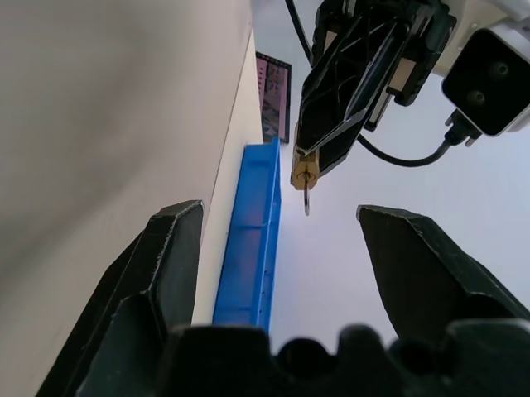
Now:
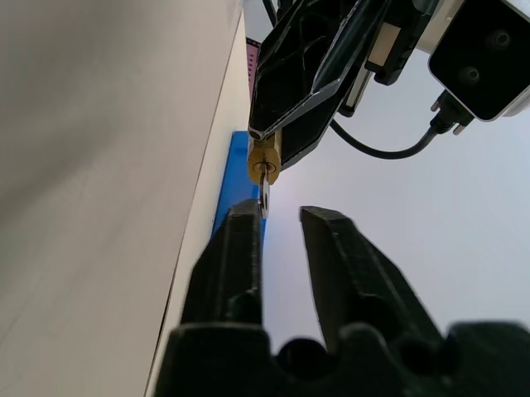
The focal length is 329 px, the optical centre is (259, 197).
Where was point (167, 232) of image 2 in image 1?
hidden
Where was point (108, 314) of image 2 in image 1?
hidden
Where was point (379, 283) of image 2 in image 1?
on the gripper
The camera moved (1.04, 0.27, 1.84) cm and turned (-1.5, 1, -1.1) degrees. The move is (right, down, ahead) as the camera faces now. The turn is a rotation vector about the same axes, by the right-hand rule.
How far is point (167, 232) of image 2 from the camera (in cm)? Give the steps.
In image 1: hidden, so can't triangulate
Estimated depth ≈ 31.2 cm
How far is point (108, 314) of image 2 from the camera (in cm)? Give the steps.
In image 1: hidden, so can't triangulate
Estimated depth ≈ 22.0 cm
